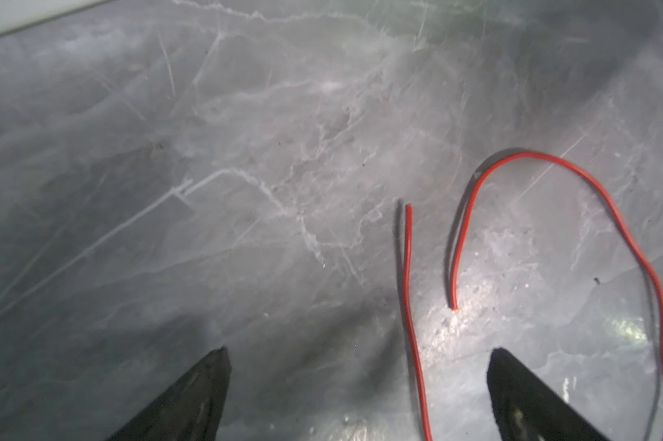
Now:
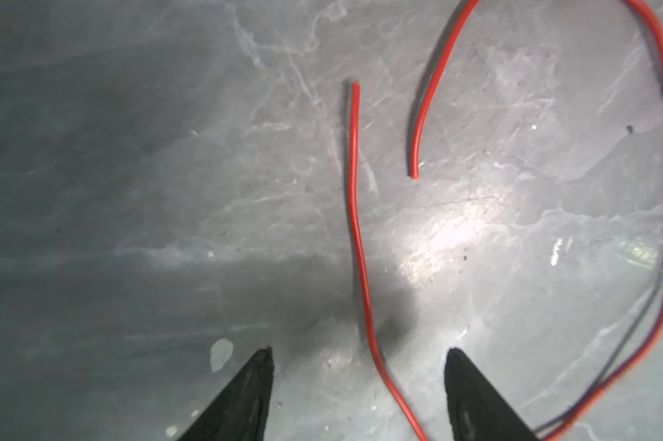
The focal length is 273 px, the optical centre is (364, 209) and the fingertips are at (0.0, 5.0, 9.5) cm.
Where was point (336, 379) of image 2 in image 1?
out of view
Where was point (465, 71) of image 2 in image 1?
[469, 248]
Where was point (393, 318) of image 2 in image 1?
out of view
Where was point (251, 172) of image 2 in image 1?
[310, 344]
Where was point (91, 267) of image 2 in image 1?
out of view
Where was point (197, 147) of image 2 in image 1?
[268, 327]
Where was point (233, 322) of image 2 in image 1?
out of view
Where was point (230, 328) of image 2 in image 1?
out of view
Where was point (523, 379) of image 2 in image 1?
out of view
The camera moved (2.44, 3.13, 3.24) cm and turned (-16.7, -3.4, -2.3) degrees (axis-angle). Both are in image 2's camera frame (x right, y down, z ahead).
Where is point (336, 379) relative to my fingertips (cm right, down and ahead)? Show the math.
Same point in image 1: out of view, so can't triangulate
Estimated depth ≈ 11.3 cm
Right of the camera ≈ -1.1 cm
Down from the camera ≈ 6.6 cm
Offset = (right, down, depth) - fingertips = (-1.1, 6.6, 11.3) - (0.0, 5.0, 9.5) = (-1.1, 1.6, 1.8) cm
Between the fingers? no
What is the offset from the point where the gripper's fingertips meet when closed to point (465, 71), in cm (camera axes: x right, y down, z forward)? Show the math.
Same point in image 1: (469, 248)
Lens distortion: small, but non-square pixels can throw off triangulation
Estimated depth ≈ 10.7 cm
Right of the camera ≈ 4.0 cm
Down from the camera ≈ -5.1 cm
Offset = (right, down, depth) - fingertips = (4.0, -5.1, 10.7) - (0.0, 5.0, 9.5) = (4.0, -10.1, 1.2) cm
Between the fingers? no
